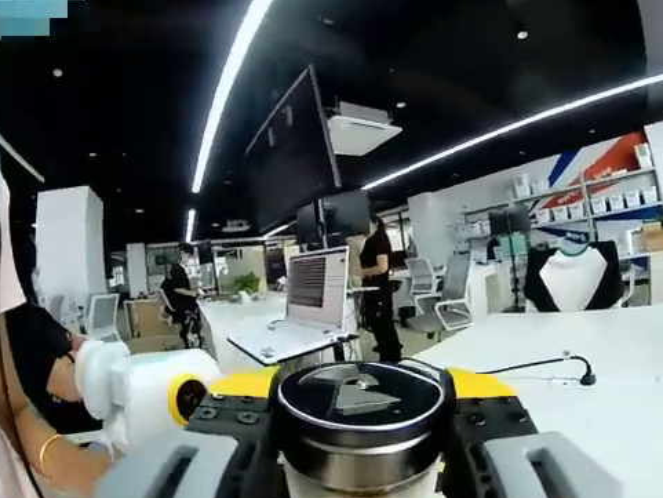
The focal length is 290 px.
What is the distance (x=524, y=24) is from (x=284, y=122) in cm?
252.2

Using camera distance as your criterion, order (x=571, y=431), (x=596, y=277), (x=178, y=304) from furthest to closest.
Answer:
(x=178, y=304) > (x=596, y=277) > (x=571, y=431)

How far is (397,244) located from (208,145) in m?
4.314

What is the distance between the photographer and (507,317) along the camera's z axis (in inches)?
39.43

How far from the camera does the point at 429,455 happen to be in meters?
0.073

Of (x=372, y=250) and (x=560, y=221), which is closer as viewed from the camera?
(x=372, y=250)

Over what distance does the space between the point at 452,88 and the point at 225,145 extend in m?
3.120

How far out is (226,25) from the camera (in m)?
1.721

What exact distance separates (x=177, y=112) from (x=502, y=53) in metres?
3.583

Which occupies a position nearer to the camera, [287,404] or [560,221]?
[287,404]

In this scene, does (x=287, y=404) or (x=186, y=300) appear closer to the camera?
(x=287, y=404)

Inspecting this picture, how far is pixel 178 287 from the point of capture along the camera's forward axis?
3.522 m

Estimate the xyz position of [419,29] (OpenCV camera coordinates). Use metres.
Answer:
(0.718, -1.921, 1.921)

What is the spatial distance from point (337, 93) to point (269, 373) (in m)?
3.330

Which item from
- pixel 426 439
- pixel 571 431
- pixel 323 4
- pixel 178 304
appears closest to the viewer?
pixel 426 439

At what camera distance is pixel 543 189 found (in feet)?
13.408

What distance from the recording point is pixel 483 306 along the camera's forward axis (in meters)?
3.254

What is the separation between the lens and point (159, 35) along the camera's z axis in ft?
5.264

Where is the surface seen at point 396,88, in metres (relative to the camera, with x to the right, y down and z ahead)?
(0.691, -1.797, 2.848)

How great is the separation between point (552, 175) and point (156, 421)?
227.91 inches

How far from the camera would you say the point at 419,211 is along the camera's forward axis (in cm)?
608.0

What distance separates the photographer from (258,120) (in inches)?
131.85

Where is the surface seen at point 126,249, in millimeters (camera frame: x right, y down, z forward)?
(-4578, 39, 5275)
